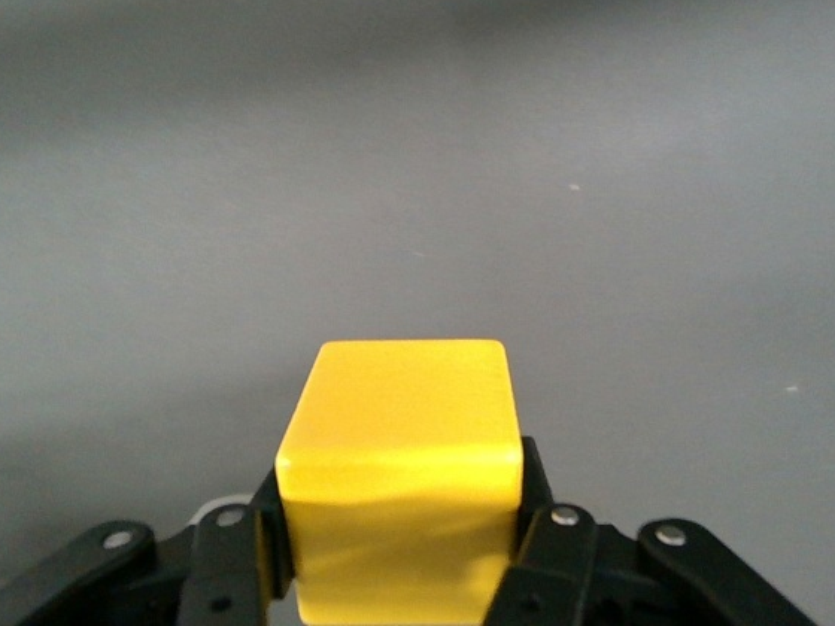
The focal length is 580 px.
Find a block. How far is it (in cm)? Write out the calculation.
Location: (401, 483)
Edges: (279, 482), (522, 482)
Size in pixels = 522 - 279 = 243 px
Actual size ≈ 4.9 cm
Distance from the camera = focal length · actual size / size in pixels = 580 · 4.9 / 243 = 11.7 cm
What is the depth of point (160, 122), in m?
0.450
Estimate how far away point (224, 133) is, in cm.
44.8
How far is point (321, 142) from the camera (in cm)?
44.5
